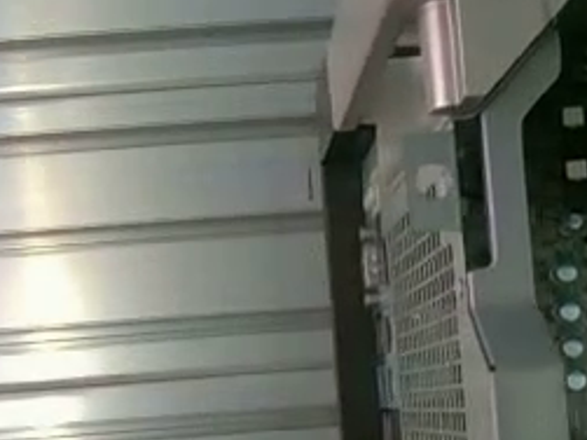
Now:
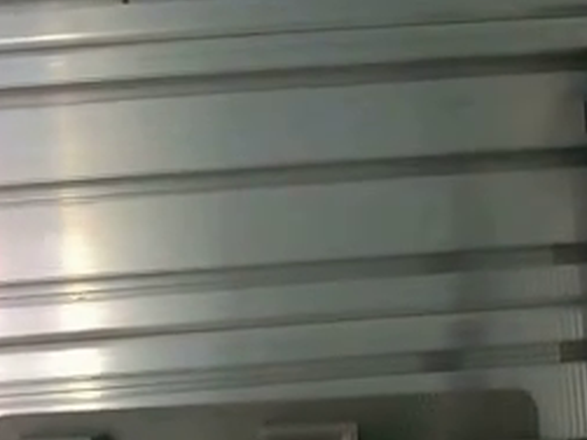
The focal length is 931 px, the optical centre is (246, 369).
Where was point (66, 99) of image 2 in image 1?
out of view
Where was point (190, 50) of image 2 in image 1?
out of view
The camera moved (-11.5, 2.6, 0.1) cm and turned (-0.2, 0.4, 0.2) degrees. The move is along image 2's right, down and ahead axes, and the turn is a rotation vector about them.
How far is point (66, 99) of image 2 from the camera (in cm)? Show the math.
In image 1: out of view, so can't triangulate
Estimated depth: about 37.4 cm
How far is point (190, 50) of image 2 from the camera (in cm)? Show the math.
In image 1: out of view, so can't triangulate
Estimated depth: about 37.4 cm
